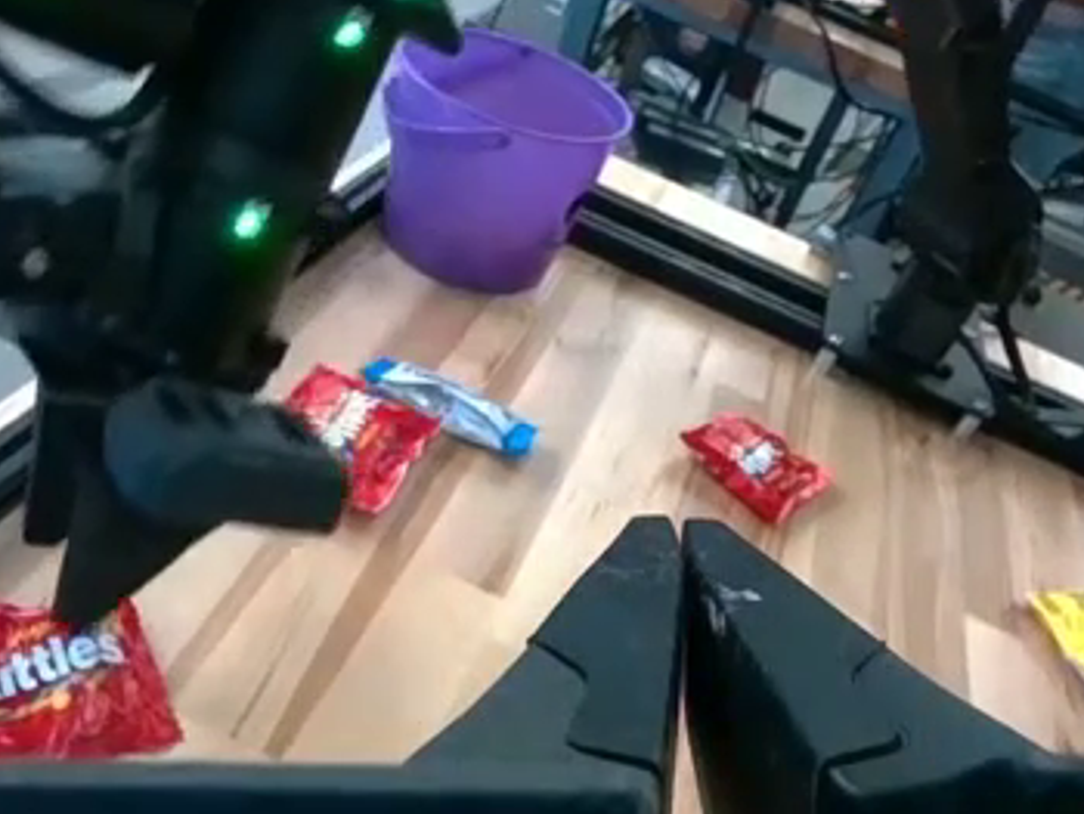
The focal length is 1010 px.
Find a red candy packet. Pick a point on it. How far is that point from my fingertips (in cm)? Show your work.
Where the fingertips would meet: at (688, 571), depth ≈ 11.0 cm
Red candy packet: at (373, 428), depth ≈ 47.3 cm
Ahead = object depth - fingertip depth = 47.3 - 11.0 = 36.3 cm
Right of the fingertips ≈ -11.5 cm
Down from the fingertips ≈ -0.3 cm
Straight-line distance = √(ahead² + right² + down²) = √(36.3² + (-11.5)² + (-0.3)²) = 38.1 cm
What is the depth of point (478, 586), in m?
0.434
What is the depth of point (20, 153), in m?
0.255
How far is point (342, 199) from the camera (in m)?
0.614
